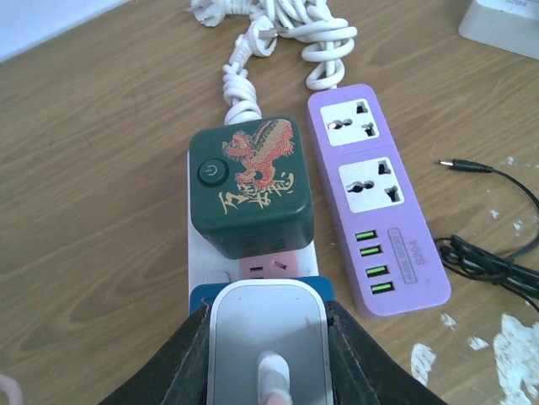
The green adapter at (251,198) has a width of 5 cm.
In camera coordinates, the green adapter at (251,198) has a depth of 15 cm.
